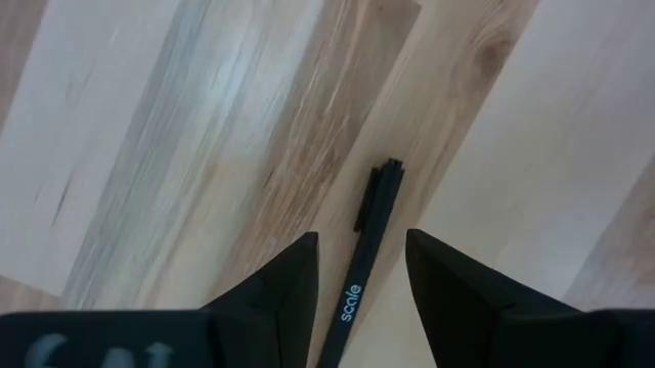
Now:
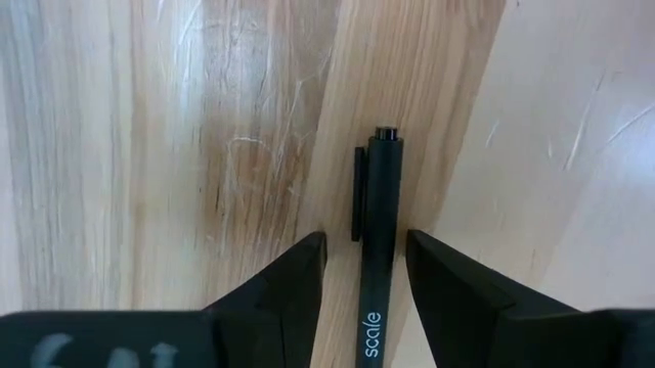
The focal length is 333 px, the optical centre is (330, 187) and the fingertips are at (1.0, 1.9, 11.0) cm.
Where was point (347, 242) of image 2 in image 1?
[350, 231]
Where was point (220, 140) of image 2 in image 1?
[286, 137]
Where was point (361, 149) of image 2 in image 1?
[376, 170]
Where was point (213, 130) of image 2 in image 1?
[283, 130]
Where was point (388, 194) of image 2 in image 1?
[386, 204]
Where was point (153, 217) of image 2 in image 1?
[218, 178]
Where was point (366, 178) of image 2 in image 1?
[375, 190]
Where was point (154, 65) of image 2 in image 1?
[259, 83]
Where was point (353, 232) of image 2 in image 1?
[355, 225]
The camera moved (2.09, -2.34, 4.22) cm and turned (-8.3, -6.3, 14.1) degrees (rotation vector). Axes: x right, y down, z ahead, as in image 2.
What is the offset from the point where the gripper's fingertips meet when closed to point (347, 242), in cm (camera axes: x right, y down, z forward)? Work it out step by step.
Match in image 1: (350, 231)
Lens distortion: small
Without the rotation = (350, 231) rotated by (8.3, 6.3, -14.1) degrees = (391, 172)
Parallax in y = 172 - 242 = -70 px
Pixels from centre = 172 - 187 = -15 px
Depth = (focal length * move down - pixels from centre * move ahead) / parallax = (333 * (-2.34) - (-15) * 4.22) / (-70) = (-779.22 - (-63.3)) / (-70) = -715.92 / (-70) = 10.2 cm
Right of the camera = (x - centre x) * depth / focal length = (347 - 330) * 10.2 / 333 = 0.5 cm
Down from the camera = (y - centre y) * depth / focal length = (242 - 187) * 10.2 / 333 = 1.7 cm
Offset = (right, down, depth) - fingertips = (0.5, 1.7, 10.2) - (1.0, 1.9, 11.0) = (-0.5, -0.2, -0.8) cm
Between the fingers? yes
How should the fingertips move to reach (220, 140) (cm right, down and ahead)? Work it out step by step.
Match in image 1: (286, 137)
Lens distortion: small
Without the rotation = (286, 137) rotated by (8.3, 6.3, -14.1) degrees = (305, 96)
Parallax in x = 305 - 220 = 85 px
Pixels from centre = 305 - 330 = -25 px
Depth = (focal length * move right - pixels from centre * move ahead) / parallax = (333 * 2.09 - (-25) * 4.22) / 85 = (695.97 - (-105.5)) / 85 = 801.47 / 85 = 9.4 cm
Right of the camera = (x - centre x) * depth / focal length = (220 - 330) * 9.4 / 333 = -3.1 cm
Down from the camera = (y - centre y) * depth / focal length = (140 - 187) * 9.4 / 333 = -1.3 cm
Offset = (right, down, depth) - fingertips = (-3.1, -1.3, 9.4) - (1.0, 1.9, 11.0) = (-4.1, -3.2, -1.6) cm
Between the fingers? no
